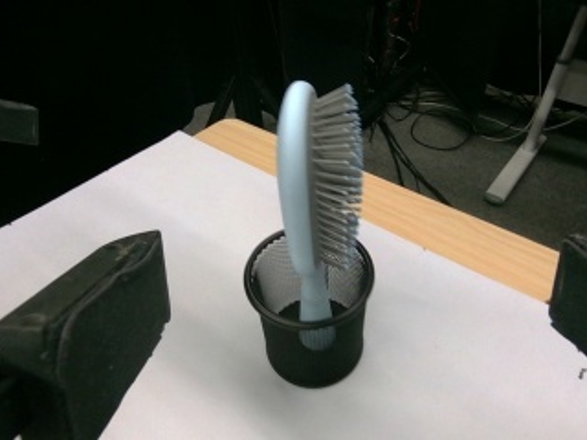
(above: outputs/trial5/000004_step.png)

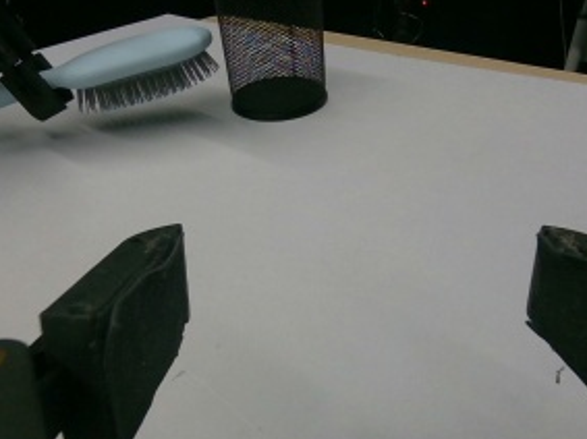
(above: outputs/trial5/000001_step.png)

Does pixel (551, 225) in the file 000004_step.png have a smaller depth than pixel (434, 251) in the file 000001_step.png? no
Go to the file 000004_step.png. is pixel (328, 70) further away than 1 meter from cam yes
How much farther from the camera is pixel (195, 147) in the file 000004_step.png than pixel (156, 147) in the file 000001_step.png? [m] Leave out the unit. 0.23
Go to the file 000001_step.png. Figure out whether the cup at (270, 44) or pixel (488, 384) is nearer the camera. pixel (488, 384)
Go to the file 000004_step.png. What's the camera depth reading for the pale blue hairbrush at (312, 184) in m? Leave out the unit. 0.19
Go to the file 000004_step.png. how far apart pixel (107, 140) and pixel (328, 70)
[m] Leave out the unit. 0.89
